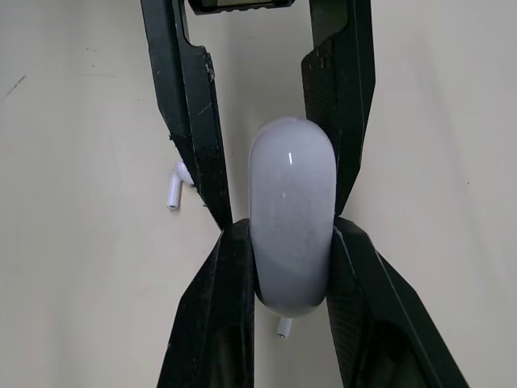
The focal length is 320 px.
What depth would a depth sensor at the camera report for the case? A rough figure will do.
Approx. 72 mm

What width must the gripper clear to close on the case? A rough figure will do.
Approx. 20 mm

What is the longest measurement of the case? A rough figure will do.
Approx. 50 mm

